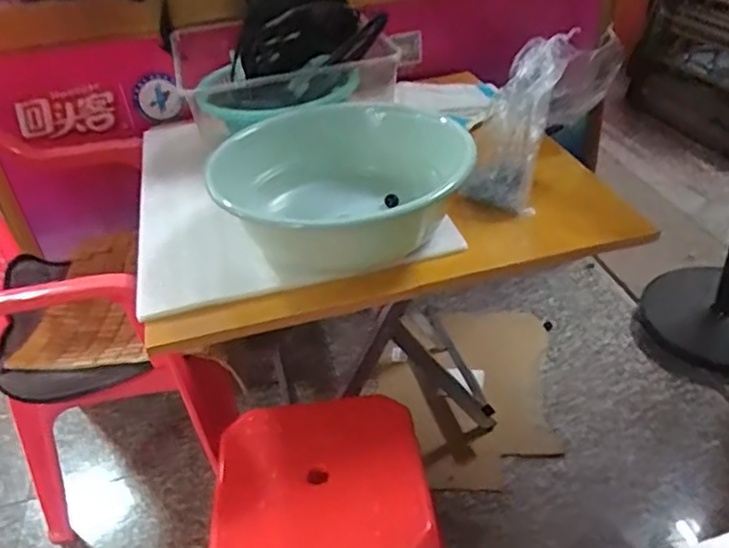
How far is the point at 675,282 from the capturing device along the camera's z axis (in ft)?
4.567

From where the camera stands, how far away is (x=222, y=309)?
2.427 feet

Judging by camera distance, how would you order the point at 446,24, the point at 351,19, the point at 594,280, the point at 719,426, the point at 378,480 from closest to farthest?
the point at 378,480, the point at 351,19, the point at 719,426, the point at 446,24, the point at 594,280

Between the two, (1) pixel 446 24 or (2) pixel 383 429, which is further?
(1) pixel 446 24

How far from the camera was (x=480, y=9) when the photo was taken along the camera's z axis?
129.3 cm

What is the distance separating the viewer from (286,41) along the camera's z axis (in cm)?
101.0

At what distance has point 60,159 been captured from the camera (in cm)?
125.9

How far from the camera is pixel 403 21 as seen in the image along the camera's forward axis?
122.7 centimetres

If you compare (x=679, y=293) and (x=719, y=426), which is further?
(x=679, y=293)

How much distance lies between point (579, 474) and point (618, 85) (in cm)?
164.7

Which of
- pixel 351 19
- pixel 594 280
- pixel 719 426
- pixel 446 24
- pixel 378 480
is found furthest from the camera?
pixel 594 280

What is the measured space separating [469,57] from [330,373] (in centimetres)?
72.3

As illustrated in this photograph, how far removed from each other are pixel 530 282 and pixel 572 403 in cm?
39.0

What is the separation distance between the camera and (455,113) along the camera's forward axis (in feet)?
3.723

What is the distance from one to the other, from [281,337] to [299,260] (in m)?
0.719

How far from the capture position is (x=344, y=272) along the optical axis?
758 millimetres

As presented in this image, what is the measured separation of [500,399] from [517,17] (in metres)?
0.749

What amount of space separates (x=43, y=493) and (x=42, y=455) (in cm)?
8.4

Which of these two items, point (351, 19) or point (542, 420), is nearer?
point (351, 19)

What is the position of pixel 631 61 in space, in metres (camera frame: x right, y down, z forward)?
(0.924, -0.734, 2.312)

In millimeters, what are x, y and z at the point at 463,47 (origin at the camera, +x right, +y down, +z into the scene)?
(201, -457, 1350)

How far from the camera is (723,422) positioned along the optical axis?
45.63 inches

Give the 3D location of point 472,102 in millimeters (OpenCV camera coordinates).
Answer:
(187, -296, 1154)
